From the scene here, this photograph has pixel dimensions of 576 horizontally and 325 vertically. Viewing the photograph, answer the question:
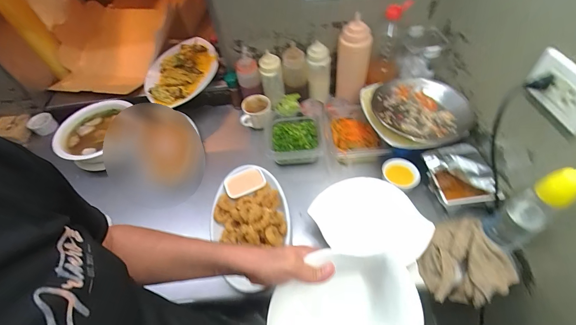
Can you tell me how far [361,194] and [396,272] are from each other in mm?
221

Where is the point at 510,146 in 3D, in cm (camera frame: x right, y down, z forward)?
(44.8, -3.3, 56.2)

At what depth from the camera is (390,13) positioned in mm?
651

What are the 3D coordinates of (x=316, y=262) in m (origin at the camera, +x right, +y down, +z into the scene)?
(0.039, 0.136, 0.379)

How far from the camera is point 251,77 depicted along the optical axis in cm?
75.8

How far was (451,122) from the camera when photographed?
617 mm

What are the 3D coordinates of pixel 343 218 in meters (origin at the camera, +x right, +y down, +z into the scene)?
(0.114, 0.116, 0.576)

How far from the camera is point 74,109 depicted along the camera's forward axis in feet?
2.682

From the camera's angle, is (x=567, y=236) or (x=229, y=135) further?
(x=229, y=135)

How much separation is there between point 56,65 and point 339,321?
1089 mm

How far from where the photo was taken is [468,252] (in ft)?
1.718

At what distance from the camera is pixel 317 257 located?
0.379m

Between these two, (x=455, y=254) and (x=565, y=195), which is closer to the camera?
(x=565, y=195)

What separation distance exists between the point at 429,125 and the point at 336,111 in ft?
0.766

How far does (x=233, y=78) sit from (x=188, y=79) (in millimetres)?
133

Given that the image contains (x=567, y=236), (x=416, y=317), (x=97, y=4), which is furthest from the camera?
(x=97, y=4)

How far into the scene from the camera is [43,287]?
176 mm

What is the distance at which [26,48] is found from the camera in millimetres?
788

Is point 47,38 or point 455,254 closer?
point 455,254

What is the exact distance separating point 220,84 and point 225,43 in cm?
11.4

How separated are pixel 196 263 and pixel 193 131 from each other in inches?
19.31

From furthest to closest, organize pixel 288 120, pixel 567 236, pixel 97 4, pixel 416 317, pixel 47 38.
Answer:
pixel 97 4, pixel 47 38, pixel 288 120, pixel 567 236, pixel 416 317

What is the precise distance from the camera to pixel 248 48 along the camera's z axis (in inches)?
28.77
